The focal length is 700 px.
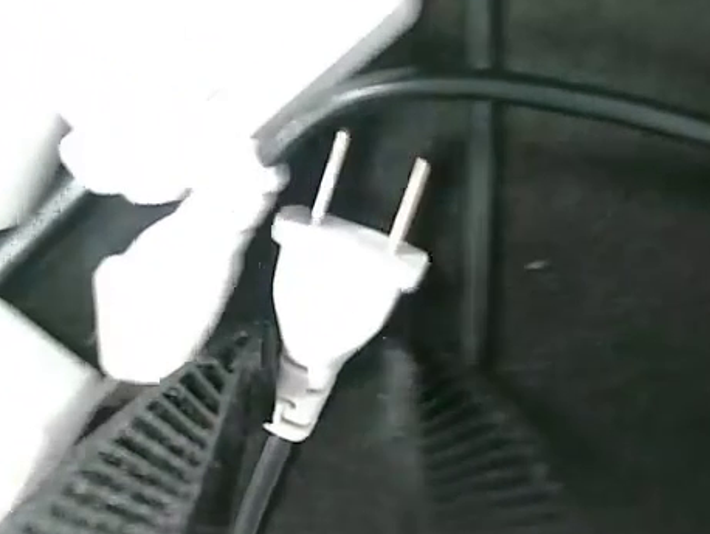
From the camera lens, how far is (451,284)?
0.109m

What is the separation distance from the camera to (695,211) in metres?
0.099

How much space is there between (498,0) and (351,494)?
0.269 feet

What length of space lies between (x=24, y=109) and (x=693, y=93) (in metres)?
0.093

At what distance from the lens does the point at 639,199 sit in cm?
10.0

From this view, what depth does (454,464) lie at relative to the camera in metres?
0.095

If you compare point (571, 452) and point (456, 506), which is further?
point (571, 452)

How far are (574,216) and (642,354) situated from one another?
2.3 cm

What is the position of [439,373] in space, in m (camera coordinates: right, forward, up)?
(0.013, 0.110, -0.016)

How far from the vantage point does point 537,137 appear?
3.94 inches

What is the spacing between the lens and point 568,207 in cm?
10.2

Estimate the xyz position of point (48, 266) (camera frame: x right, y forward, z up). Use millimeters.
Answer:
(-53, 121, 0)

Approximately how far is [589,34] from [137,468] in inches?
3.28

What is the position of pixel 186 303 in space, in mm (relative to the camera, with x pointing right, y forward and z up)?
(-25, 105, -6)

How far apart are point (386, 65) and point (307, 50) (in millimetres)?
19

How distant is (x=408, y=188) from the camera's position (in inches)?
4.11

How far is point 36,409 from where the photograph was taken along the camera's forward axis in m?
0.114

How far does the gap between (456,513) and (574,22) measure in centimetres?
6.5

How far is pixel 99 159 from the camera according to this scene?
96 millimetres
